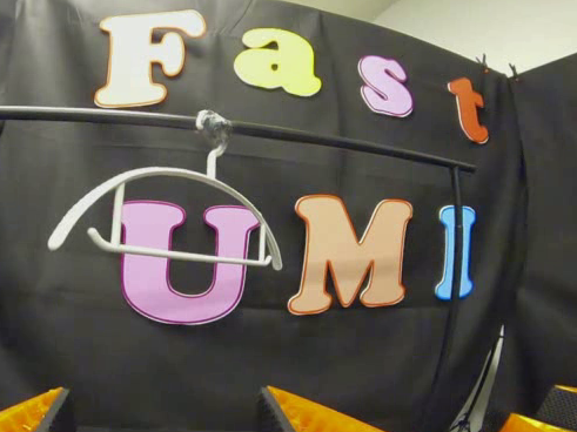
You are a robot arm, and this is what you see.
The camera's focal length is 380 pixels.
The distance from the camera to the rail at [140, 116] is 14.1in.
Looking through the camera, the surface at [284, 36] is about 36.0in away.
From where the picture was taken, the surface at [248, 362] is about 29.9in away.
